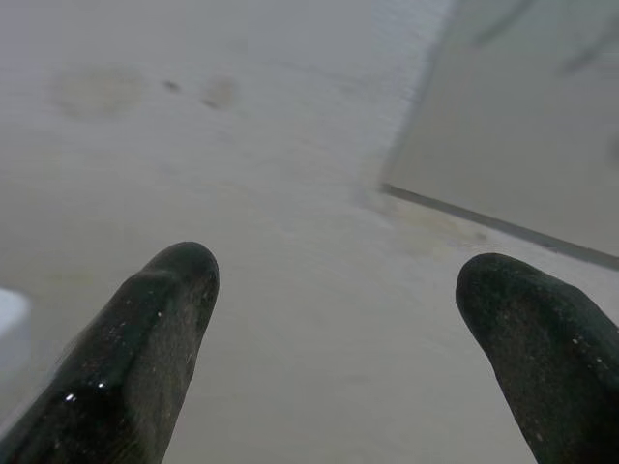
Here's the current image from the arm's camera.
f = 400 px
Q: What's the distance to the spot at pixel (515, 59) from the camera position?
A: 27.0cm.
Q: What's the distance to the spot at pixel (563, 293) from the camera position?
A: 7.4cm.
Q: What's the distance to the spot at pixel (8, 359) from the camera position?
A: 24.2cm.
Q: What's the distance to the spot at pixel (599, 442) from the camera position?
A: 6.0cm.
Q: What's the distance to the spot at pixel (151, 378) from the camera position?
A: 6.5cm.
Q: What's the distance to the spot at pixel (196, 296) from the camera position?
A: 8.5cm.
